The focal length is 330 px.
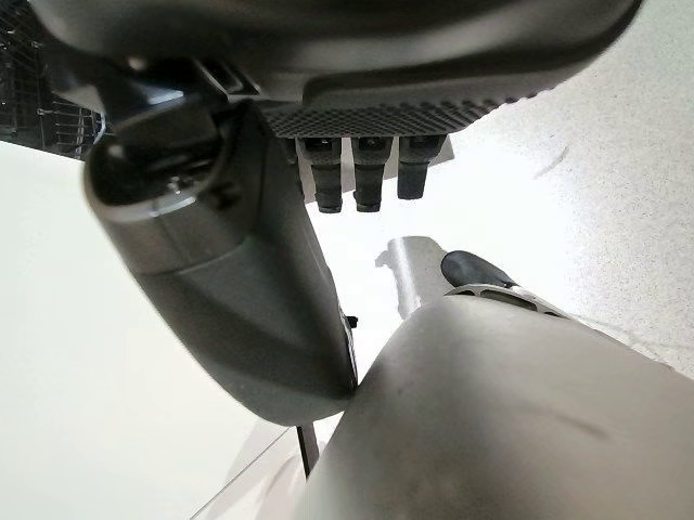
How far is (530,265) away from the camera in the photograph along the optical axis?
0.56m

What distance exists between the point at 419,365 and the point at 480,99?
6.1 centimetres

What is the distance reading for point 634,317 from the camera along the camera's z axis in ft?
1.74

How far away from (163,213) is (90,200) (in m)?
0.01

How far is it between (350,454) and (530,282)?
58.7 cm

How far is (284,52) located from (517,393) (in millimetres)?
70

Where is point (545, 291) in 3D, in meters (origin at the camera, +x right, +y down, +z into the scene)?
(0.347, 0.039, 0.560)

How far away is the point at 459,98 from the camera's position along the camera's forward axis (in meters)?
0.06

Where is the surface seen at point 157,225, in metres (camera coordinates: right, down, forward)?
(-0.026, -0.006, 0.045)

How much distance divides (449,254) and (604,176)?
27.1 cm

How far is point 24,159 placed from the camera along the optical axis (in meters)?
0.29

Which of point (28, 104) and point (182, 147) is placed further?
point (28, 104)

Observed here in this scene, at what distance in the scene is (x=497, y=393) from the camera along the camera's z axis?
0.06m

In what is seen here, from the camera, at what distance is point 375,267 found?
617mm

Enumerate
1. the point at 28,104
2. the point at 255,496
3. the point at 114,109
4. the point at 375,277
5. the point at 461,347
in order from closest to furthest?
the point at 114,109
the point at 461,347
the point at 28,104
the point at 255,496
the point at 375,277

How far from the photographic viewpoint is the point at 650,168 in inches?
20.07

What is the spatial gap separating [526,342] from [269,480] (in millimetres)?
528

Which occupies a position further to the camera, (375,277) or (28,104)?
(375,277)

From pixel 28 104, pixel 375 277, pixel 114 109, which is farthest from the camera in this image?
pixel 375 277

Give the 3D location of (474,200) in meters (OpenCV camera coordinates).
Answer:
(0.228, -0.121, 0.570)

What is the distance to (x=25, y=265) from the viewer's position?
0.27 metres

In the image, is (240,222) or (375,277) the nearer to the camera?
(240,222)

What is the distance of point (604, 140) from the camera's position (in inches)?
20.50
